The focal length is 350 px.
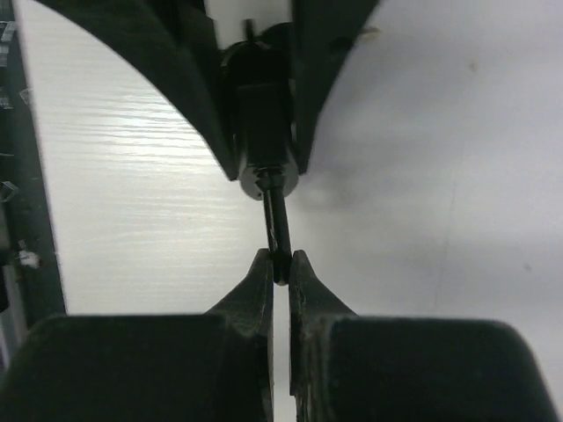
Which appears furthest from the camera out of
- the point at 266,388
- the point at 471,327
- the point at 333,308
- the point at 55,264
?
the point at 55,264

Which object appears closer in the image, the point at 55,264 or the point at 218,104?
the point at 218,104

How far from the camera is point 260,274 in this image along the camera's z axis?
0.359 feet

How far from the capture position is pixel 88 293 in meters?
0.216

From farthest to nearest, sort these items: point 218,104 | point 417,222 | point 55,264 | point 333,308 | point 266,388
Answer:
1. point 55,264
2. point 417,222
3. point 218,104
4. point 333,308
5. point 266,388

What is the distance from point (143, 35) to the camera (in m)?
0.085

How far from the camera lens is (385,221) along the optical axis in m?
0.203

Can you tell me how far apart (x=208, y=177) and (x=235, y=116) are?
0.063 metres

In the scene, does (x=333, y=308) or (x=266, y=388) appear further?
(x=333, y=308)

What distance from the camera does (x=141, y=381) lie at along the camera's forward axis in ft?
0.101

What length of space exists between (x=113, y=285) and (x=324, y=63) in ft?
0.610

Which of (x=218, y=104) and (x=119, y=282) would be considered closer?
(x=218, y=104)

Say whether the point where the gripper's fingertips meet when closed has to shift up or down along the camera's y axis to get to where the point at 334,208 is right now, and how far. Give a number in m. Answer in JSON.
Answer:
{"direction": "up", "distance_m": 0.022}

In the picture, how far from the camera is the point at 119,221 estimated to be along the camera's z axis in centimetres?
20.4

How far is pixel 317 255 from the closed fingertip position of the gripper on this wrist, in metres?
0.063

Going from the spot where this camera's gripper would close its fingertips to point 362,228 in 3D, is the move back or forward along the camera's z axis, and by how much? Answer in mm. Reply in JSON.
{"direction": "forward", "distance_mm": 55}

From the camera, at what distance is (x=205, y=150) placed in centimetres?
19.3

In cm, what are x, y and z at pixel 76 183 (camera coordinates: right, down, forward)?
(-12.0, -1.8, 19.7)

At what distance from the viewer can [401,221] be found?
0.203 metres

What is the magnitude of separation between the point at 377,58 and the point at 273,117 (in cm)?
7.9

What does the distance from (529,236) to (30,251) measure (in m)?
0.317

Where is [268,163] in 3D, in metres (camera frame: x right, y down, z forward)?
(-0.006, -0.020, 0.137)

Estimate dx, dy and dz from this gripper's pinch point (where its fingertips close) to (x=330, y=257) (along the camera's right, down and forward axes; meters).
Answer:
(0.028, 0.007, 0.060)

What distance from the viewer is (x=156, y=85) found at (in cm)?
10.6

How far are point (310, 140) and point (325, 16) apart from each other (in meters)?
0.060

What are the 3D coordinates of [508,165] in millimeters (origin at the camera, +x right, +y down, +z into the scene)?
(128, -28, 194)
